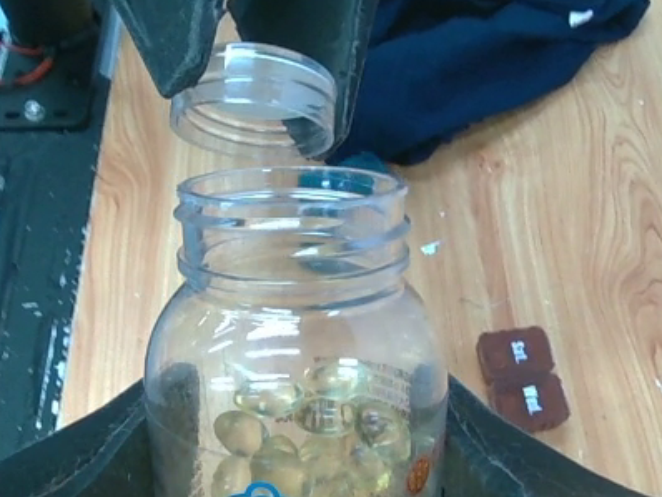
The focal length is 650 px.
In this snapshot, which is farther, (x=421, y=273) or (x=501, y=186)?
(x=501, y=186)

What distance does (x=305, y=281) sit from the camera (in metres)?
0.088

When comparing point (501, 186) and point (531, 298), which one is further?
point (501, 186)

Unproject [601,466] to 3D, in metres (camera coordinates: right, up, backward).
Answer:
(0.150, -0.121, -0.350)

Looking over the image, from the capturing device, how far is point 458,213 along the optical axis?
0.436 metres

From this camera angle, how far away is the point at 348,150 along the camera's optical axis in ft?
1.424

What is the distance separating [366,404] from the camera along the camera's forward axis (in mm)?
88

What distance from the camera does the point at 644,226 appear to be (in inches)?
16.91

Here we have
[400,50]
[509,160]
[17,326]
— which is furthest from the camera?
[509,160]

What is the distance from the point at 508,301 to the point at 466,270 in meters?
0.033

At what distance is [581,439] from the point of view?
35.8 cm

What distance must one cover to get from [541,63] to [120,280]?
12.89 inches

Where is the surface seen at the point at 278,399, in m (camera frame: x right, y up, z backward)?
(-0.007, -0.020, -0.085)

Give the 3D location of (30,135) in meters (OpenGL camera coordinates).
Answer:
(-0.215, 0.081, -0.469)

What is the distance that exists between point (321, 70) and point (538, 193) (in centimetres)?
32.5

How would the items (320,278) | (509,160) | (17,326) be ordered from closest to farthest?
(320,278)
(17,326)
(509,160)

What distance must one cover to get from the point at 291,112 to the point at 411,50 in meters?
0.302

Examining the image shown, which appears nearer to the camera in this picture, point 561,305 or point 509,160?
point 561,305

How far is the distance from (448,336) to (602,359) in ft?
0.305

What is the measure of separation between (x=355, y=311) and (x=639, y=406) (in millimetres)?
339

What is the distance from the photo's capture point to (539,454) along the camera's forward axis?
0.291ft

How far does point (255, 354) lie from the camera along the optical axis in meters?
0.087

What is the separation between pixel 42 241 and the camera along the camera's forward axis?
0.426m
